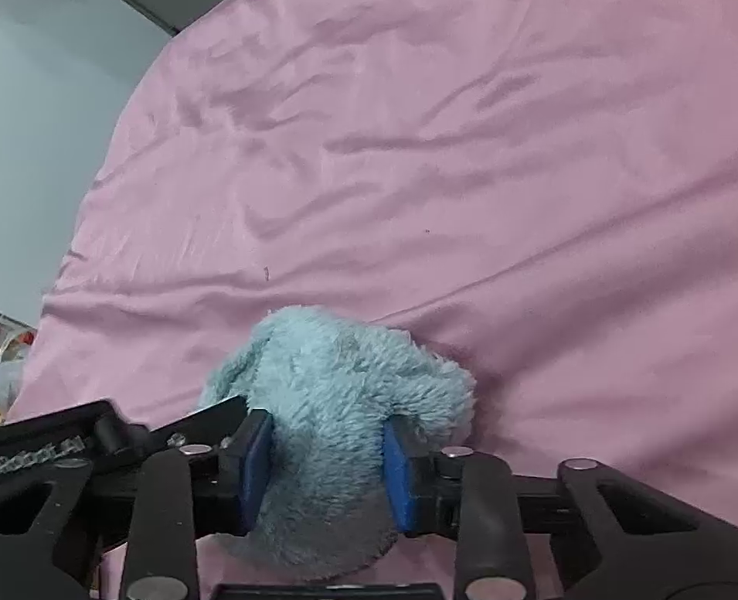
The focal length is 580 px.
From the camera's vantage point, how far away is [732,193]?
15.3 cm

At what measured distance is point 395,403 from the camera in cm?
14.2

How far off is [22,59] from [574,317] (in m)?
1.526

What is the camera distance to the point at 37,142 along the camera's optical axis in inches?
49.98

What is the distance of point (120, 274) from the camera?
0.415 metres

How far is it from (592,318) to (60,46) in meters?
1.560

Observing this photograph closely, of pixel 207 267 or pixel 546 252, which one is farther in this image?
pixel 207 267

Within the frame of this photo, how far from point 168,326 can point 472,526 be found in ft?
0.984

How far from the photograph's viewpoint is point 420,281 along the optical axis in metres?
0.226

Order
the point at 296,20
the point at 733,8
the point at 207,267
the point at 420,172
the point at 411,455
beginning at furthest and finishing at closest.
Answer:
the point at 296,20, the point at 207,267, the point at 420,172, the point at 733,8, the point at 411,455

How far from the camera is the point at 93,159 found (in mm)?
1394

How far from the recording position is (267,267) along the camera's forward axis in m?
0.297

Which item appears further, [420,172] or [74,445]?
[420,172]

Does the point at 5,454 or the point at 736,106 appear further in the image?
the point at 736,106

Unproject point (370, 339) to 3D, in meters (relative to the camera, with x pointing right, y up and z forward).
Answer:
(0.000, -0.010, 0.152)

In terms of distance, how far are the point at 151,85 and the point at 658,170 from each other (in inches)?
20.30

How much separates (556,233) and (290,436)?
0.380 feet

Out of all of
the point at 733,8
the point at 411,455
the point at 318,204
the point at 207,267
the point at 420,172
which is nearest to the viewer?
the point at 411,455

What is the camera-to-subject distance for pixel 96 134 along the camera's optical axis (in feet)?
4.563

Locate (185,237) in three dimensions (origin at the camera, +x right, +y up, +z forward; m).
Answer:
(-0.120, 0.041, 0.365)

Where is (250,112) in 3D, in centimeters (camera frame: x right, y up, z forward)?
(-7.9, 12.6, 36.9)

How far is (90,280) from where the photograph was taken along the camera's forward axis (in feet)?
1.494

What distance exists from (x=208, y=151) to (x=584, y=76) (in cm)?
26.8
